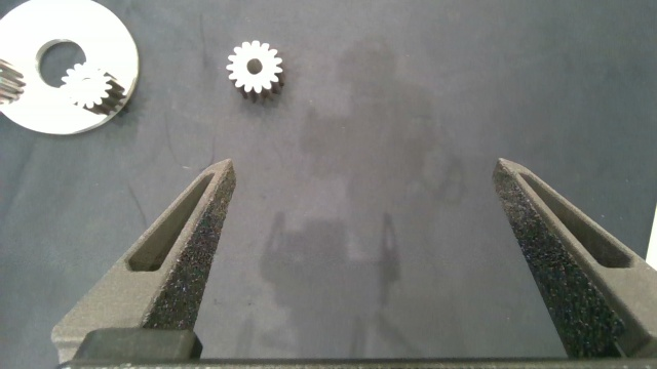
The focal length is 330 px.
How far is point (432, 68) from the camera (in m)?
0.346
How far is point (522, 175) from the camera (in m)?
0.110
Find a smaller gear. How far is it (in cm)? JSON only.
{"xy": [257, 70], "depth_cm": 31.7}
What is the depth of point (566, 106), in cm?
35.2
